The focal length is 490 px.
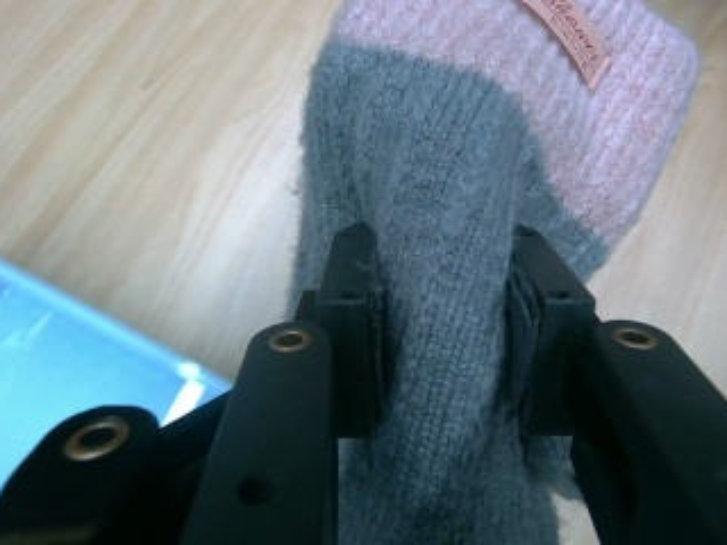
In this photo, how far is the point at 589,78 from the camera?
0.12 meters

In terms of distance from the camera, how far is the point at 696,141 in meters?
0.26

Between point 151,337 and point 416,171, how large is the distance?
21.4 centimetres

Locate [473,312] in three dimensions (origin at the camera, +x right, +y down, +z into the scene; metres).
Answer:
(0.020, 0.007, 0.088)

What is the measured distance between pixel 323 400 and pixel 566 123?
8.8cm

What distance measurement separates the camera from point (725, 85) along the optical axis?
0.27 m

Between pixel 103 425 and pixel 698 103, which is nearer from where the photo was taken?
pixel 103 425

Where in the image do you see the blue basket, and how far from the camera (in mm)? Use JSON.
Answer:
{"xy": [23, 353], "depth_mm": 267}

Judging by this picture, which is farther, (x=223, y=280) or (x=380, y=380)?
(x=223, y=280)

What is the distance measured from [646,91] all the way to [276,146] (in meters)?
0.21

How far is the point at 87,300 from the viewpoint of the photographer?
0.27 m

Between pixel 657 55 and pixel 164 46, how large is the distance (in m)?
0.29

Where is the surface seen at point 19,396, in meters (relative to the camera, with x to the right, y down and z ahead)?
(-0.173, 0.062, 0.261)

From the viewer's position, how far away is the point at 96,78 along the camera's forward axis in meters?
0.32

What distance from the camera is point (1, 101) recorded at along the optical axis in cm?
31.8

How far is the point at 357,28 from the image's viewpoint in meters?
0.12

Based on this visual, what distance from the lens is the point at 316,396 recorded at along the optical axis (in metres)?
0.07

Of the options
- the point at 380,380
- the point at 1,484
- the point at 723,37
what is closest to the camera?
the point at 380,380
